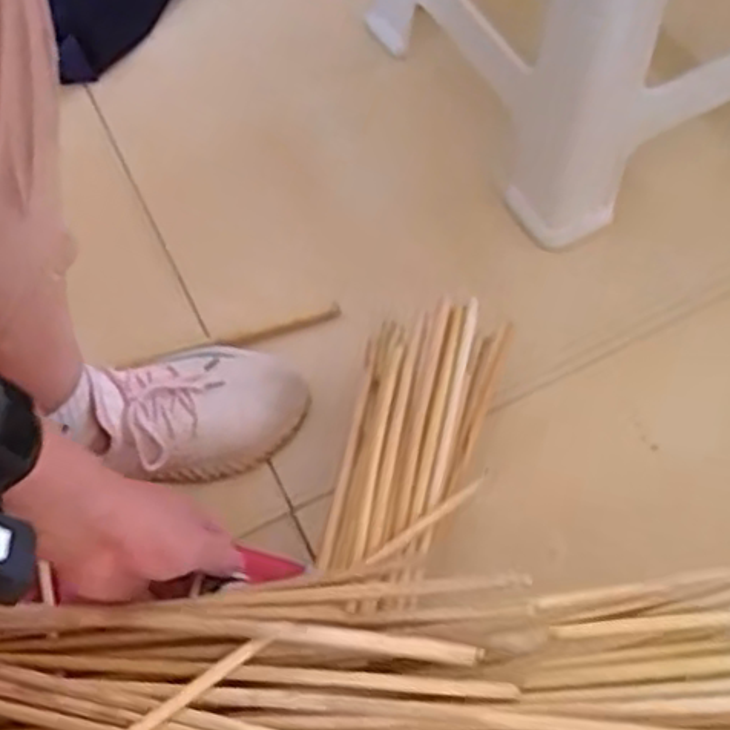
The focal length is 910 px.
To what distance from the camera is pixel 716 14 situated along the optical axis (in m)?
0.879

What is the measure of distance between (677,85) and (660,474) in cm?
27.8

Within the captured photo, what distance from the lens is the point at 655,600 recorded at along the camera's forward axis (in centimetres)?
48.2

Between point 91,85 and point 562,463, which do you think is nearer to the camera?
point 562,463

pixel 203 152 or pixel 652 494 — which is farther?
pixel 203 152

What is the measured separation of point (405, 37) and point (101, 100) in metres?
0.289

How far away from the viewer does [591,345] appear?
68.9 centimetres

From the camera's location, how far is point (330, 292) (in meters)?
0.737

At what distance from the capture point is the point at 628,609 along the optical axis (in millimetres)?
485

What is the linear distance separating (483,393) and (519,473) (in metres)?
0.083

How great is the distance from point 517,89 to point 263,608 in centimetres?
43.7

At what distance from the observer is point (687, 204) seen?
0.758 metres

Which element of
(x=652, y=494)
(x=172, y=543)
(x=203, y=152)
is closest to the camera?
(x=172, y=543)

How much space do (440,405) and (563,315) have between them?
0.150 meters

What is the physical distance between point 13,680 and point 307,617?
169 mm

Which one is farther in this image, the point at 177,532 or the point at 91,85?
the point at 91,85

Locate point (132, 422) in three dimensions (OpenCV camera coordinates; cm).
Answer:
(-14.9, 3.6, 58.5)

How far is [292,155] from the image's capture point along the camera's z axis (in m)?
0.804

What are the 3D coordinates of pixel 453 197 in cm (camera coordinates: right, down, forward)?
(7.4, -14.3, 76.6)

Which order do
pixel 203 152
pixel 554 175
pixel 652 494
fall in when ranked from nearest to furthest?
1. pixel 652 494
2. pixel 554 175
3. pixel 203 152

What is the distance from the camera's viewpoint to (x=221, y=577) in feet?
1.783

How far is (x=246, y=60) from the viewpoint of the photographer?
34.40 inches

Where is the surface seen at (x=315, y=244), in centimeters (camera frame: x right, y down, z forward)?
(-4.2, -10.2, 76.0)
